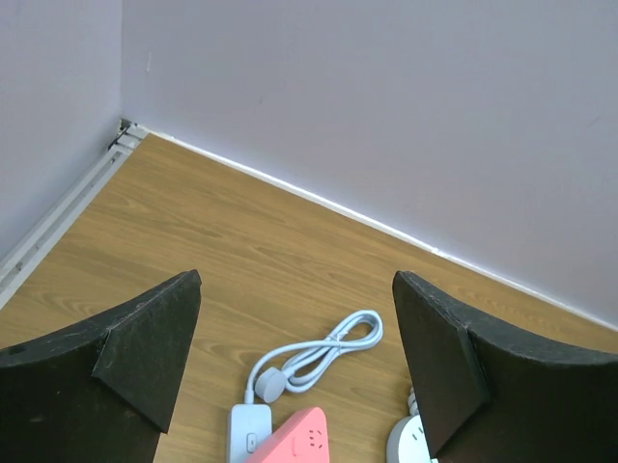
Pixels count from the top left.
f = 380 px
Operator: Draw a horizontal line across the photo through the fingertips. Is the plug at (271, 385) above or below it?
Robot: below
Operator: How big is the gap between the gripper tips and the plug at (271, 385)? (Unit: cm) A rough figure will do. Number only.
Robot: 31
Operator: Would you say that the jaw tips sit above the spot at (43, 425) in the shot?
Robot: yes
